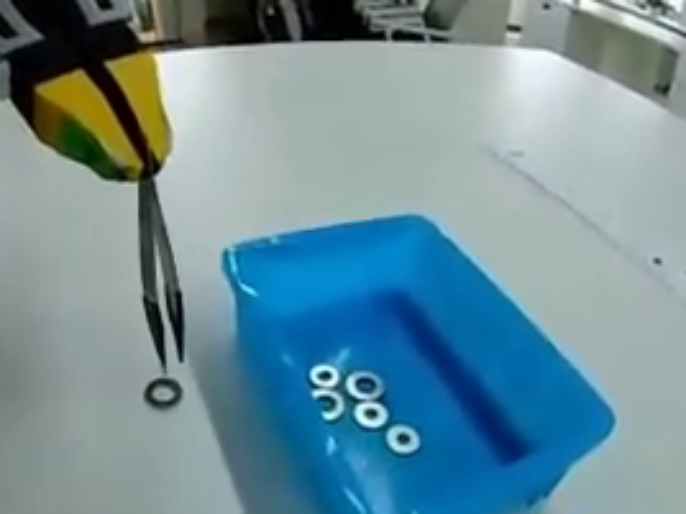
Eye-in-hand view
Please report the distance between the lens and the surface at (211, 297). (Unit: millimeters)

313 millimeters

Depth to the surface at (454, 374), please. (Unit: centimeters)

27.8 centimeters

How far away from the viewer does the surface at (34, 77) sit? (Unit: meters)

0.162 meters

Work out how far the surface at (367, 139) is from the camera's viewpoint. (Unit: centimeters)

53.9 centimeters

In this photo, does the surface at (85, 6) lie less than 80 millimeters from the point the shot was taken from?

no

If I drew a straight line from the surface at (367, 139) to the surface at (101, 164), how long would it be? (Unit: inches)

15.4 inches

